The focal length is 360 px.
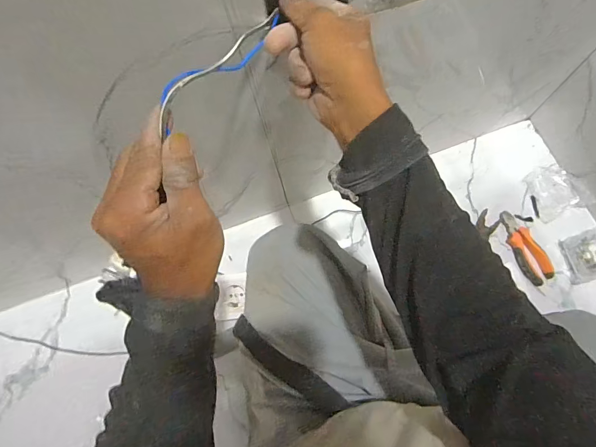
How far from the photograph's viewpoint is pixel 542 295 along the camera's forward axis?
2.142ft

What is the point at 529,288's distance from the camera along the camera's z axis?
2.151 ft

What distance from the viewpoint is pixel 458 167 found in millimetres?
745

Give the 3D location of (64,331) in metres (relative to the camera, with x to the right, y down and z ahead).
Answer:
(-0.421, 0.196, 0.736)

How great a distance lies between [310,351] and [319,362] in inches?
0.77

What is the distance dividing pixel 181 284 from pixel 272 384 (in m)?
0.318

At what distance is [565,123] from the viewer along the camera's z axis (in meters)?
0.674

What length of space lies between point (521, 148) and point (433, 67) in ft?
0.964

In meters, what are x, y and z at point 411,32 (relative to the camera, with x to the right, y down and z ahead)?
(0.287, -0.481, 0.853)

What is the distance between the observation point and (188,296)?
279 mm

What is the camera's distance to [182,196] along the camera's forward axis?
0.261m

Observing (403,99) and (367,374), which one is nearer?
(367,374)

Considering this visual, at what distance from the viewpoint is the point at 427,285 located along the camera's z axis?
0.938 ft

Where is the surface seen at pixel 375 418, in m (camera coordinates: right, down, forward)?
(0.086, 0.209, 0.388)

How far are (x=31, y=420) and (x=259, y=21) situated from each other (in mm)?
766

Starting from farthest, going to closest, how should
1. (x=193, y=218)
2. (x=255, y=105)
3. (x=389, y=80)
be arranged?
(x=389, y=80)
(x=255, y=105)
(x=193, y=218)

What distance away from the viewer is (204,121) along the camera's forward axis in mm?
392

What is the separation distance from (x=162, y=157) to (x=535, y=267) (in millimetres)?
708

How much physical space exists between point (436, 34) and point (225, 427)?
3.172ft

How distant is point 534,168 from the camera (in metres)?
0.727

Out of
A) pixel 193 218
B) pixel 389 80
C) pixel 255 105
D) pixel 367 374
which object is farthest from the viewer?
pixel 389 80

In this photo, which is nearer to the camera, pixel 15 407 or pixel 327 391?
pixel 327 391

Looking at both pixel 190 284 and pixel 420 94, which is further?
pixel 420 94
